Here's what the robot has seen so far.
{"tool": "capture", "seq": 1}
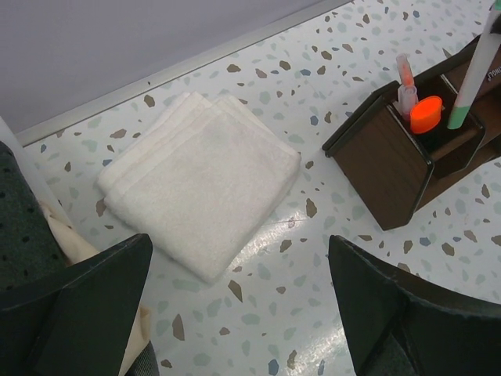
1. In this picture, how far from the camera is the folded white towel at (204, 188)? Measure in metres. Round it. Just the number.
0.35
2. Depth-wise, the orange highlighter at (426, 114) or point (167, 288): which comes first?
orange highlighter at (426, 114)
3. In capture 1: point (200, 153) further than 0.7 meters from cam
Nope.
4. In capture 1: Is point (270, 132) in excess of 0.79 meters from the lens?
Nope.
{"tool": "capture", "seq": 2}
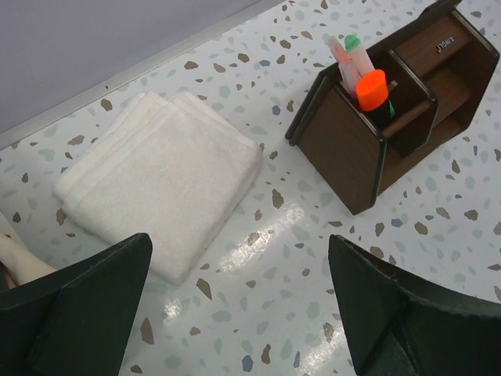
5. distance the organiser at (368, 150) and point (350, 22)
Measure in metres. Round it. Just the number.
0.31
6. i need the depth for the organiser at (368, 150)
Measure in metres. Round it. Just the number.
0.29
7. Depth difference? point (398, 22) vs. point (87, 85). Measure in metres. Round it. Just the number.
0.08
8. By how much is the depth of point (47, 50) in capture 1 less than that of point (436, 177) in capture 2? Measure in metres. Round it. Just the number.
0.09
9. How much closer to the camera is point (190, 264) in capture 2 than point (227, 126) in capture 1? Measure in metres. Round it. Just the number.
0.05
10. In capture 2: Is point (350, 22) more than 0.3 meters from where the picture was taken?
Yep.
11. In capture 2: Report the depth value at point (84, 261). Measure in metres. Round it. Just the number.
0.10
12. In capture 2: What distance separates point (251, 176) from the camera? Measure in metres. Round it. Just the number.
0.37
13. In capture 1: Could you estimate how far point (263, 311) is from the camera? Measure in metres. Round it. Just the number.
0.35
